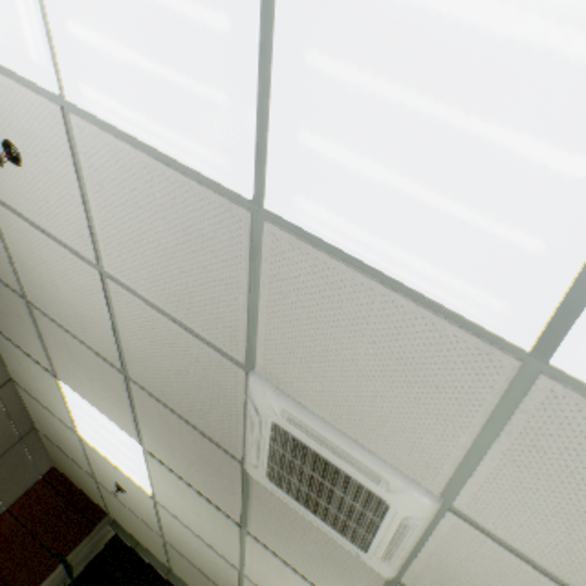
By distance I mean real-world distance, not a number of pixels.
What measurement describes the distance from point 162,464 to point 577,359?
12.0 ft

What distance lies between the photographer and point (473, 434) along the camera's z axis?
80.4 inches

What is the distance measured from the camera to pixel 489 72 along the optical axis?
4.07 feet

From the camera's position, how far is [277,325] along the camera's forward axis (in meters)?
2.37

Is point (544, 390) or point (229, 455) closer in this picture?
point (544, 390)

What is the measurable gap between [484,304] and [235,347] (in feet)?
4.39

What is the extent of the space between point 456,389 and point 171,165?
1.29 meters

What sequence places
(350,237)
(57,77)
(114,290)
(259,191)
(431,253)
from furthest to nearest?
(114,290) → (57,77) → (259,191) → (350,237) → (431,253)

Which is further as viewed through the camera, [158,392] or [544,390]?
[158,392]

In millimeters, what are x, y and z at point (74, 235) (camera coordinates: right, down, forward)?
(-1139, -307, 3041)

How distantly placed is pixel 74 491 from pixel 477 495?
20.8ft

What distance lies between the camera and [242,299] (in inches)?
95.1

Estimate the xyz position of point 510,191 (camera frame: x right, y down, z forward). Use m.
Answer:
(0.52, -0.25, 1.39)

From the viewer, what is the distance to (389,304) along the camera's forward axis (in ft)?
6.22

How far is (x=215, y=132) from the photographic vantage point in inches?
74.6

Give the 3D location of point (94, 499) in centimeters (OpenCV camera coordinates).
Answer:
(-238, 245, 720)

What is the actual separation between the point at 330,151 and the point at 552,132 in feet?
2.00

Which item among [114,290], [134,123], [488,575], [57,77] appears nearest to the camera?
[134,123]

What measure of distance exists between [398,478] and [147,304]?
1.48m

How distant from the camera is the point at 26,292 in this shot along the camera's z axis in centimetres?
408

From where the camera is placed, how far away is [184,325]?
9.59 feet

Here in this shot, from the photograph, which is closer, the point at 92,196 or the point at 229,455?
the point at 92,196

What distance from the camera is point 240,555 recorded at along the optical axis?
15.7 feet
